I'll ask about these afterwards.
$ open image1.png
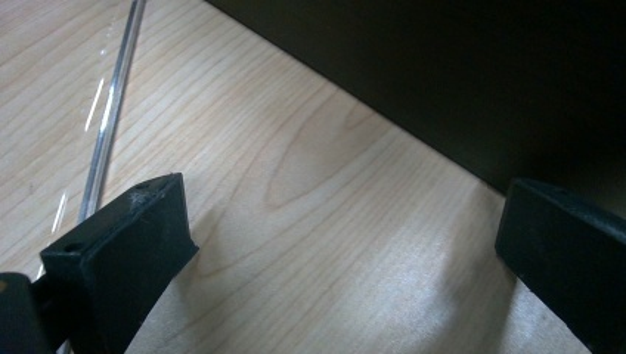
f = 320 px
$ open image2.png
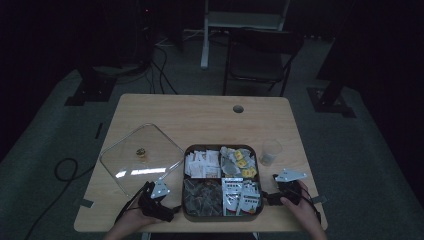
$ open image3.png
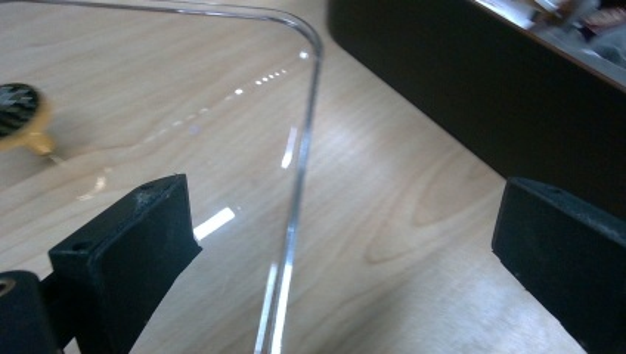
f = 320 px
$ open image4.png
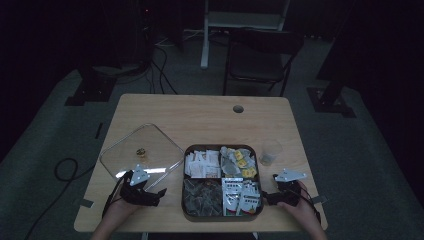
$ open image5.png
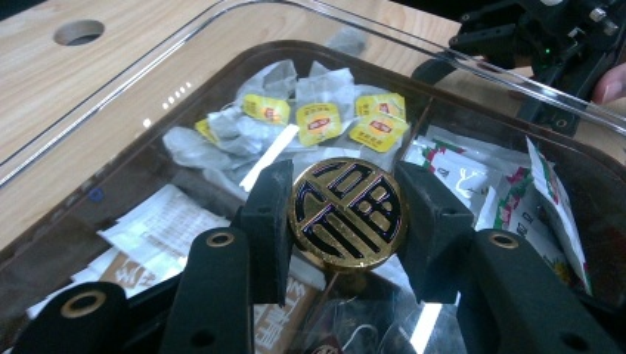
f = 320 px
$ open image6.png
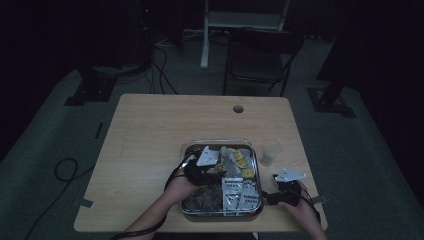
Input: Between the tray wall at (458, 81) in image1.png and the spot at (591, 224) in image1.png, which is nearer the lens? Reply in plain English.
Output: In the depth comparison of the spot at (591, 224) in image1.png and the tray wall at (458, 81) in image1.png, the closer one is the spot at (591, 224) in image1.png.
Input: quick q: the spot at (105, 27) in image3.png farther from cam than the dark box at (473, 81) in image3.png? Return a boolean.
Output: True
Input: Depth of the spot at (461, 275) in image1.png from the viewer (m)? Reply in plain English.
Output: Relative to the camera, the spot at (461, 275) in image1.png sits at a depth of 0.092 metres.
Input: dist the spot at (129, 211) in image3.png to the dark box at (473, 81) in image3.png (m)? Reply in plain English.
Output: The distance from the spot at (129, 211) in image3.png to the dark box at (473, 81) in image3.png is 0.138 metres.
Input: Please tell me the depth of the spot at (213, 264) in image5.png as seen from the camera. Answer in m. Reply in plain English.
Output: Along the camera's viewing axis, the spot at (213, 264) in image5.png is 0.063 metres out.
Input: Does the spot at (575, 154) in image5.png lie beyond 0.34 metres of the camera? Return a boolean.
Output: False
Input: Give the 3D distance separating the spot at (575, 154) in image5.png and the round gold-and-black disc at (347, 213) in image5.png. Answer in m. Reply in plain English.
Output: Taking depth into account, the spot at (575, 154) in image5.png and the round gold-and-black disc at (347, 213) in image5.png are 0.168 metres apart.
